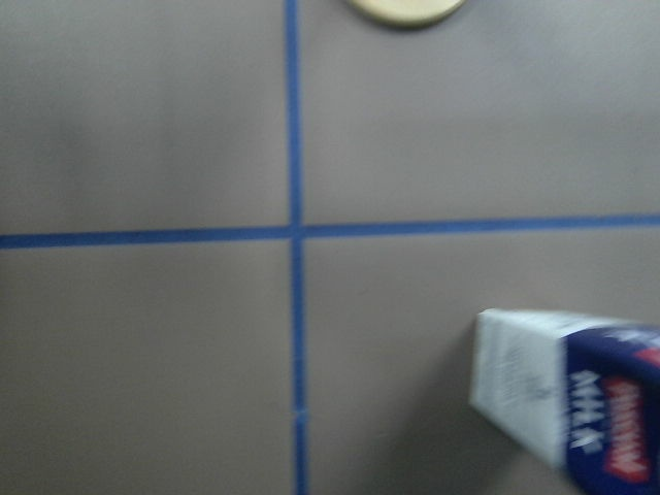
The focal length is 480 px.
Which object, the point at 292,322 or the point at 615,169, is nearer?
the point at 292,322

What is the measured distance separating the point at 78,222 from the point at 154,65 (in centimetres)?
13.4

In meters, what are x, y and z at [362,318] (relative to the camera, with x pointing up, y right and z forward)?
(-0.054, 0.026, 0.382)

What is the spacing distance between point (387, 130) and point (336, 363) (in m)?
0.191

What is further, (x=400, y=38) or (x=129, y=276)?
(x=400, y=38)

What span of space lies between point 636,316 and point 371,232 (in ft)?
0.786

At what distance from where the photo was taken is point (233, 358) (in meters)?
0.372

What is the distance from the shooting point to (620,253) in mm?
407

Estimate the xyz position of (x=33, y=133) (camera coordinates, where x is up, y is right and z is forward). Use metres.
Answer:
(0.088, -0.224, 0.361)

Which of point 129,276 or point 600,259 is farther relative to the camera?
point 600,259

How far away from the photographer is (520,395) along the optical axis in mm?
323

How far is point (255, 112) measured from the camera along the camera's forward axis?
1.240 feet

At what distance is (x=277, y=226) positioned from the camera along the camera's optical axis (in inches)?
14.87

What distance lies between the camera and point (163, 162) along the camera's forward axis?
37.0 cm

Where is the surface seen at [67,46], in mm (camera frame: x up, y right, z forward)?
(155, -201, 365)

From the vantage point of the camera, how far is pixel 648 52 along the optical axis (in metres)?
0.413

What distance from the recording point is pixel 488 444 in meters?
0.388

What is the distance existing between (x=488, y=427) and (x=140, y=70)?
0.394m

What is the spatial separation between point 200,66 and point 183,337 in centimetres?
21.1

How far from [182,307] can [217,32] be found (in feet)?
0.712

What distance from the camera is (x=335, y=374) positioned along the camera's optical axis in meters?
0.379
